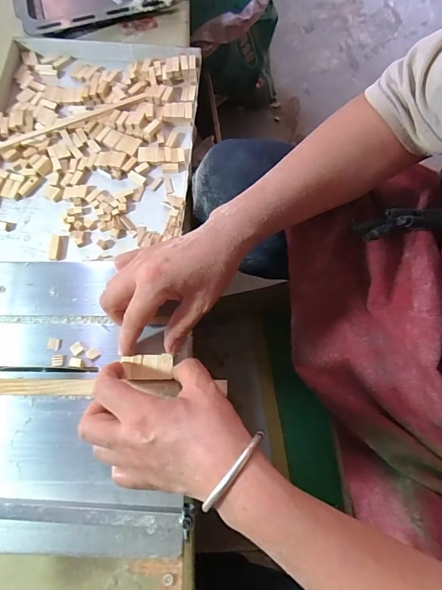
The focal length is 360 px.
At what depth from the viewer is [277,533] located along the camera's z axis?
0.786 feet

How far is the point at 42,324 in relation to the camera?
36.4cm

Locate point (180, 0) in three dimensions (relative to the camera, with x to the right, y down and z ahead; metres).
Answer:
(-0.076, -0.540, 0.635)

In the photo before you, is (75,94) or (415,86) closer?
(415,86)

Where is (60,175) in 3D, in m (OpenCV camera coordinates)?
(-0.236, -0.174, 0.504)

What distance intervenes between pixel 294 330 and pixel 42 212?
38.4 centimetres

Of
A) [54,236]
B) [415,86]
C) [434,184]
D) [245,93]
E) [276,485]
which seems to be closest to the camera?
[276,485]

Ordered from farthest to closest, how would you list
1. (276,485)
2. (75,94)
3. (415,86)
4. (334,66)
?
(334,66)
(75,94)
(415,86)
(276,485)

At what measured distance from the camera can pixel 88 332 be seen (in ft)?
1.19

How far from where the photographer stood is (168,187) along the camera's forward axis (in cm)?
51.7

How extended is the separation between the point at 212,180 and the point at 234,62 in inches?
39.20

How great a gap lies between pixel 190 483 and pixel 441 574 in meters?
0.17

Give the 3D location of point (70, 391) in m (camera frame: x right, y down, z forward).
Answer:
(-0.145, 0.092, 0.340)

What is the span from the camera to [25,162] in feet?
1.65

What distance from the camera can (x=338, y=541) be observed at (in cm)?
24.2

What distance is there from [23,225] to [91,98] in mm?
230

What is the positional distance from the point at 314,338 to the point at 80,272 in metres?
0.29

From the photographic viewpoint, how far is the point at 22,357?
353 mm

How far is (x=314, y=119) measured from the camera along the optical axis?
4.910 feet

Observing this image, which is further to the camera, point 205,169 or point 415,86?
point 205,169

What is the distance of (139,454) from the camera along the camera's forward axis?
0.907 ft

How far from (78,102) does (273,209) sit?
41.6 centimetres

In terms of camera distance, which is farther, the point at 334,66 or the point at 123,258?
the point at 334,66
